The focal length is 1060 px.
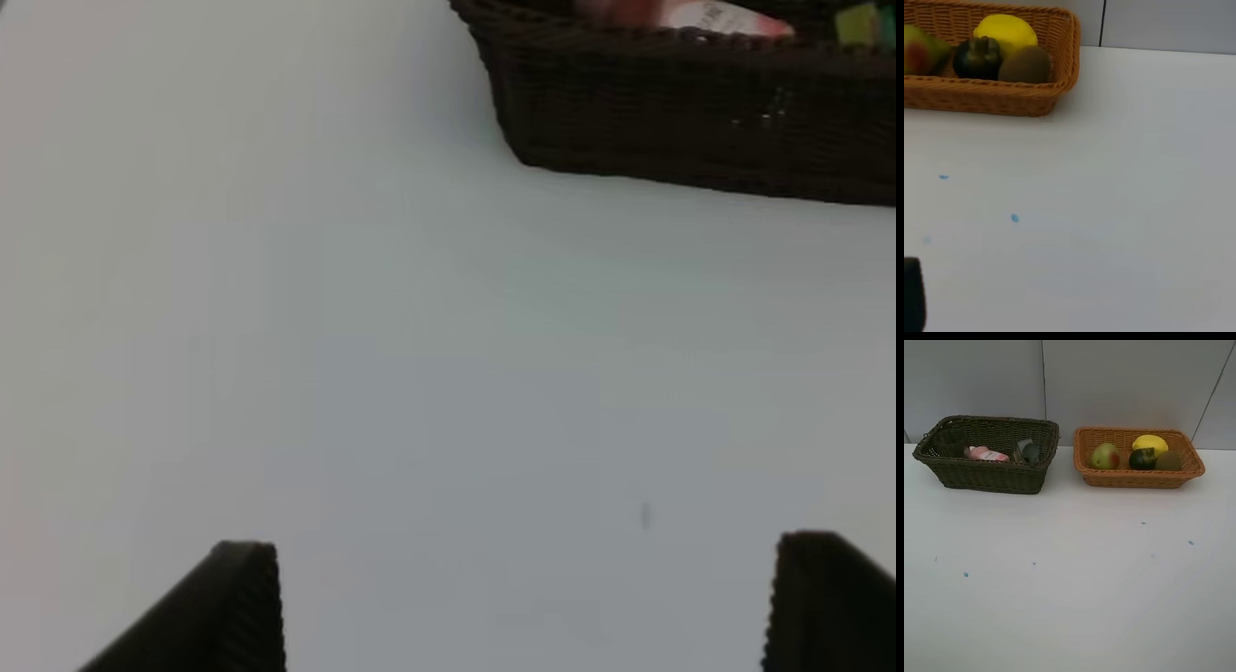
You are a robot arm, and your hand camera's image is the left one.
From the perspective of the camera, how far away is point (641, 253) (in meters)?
0.507

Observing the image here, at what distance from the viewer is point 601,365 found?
0.465m

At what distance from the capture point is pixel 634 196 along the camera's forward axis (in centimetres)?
53.1

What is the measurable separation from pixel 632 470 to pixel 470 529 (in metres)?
0.072

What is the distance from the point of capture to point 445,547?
0.410m

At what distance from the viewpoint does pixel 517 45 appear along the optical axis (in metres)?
0.461

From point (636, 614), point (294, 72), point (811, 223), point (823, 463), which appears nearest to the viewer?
point (636, 614)

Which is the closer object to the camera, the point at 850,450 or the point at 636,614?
the point at 636,614

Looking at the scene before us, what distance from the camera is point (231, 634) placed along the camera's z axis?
4.04 inches

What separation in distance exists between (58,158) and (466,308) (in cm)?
22.0

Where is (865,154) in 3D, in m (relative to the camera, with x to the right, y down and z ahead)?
(0.198, -0.086, 0.496)

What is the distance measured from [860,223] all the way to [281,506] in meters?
0.314

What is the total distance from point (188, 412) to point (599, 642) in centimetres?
19.0

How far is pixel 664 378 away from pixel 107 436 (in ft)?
0.766

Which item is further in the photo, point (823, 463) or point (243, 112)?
point (243, 112)

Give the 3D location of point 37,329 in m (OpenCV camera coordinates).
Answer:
(-0.177, -0.003, 0.471)

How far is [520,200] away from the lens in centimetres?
52.7

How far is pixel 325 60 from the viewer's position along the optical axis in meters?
0.590

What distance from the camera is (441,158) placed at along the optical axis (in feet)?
1.786

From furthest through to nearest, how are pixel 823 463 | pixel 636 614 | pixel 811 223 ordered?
1. pixel 811 223
2. pixel 823 463
3. pixel 636 614

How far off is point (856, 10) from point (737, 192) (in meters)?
0.107

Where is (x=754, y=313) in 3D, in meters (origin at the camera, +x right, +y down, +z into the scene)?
(0.142, -0.010, 0.485)

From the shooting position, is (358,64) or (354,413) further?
(358,64)
